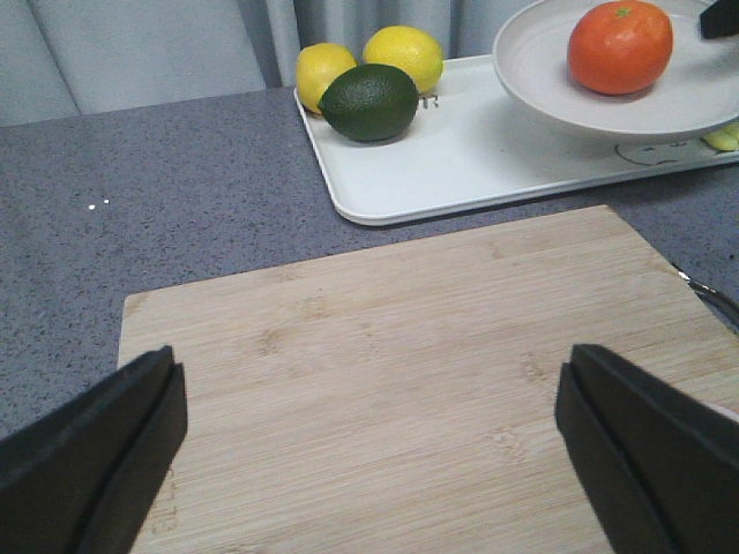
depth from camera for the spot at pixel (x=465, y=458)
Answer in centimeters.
Depth: 25 centimeters.
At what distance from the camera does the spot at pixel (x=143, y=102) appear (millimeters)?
It's roughly 565 millimeters from the lens.
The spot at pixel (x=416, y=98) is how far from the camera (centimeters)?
48 centimeters, roughly.
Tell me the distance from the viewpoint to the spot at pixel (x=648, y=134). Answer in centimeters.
The spot at pixel (x=648, y=134) sits about 35 centimeters away.
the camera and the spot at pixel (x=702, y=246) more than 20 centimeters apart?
yep
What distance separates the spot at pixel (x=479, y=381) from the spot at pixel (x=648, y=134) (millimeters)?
Just about 193 millimeters.
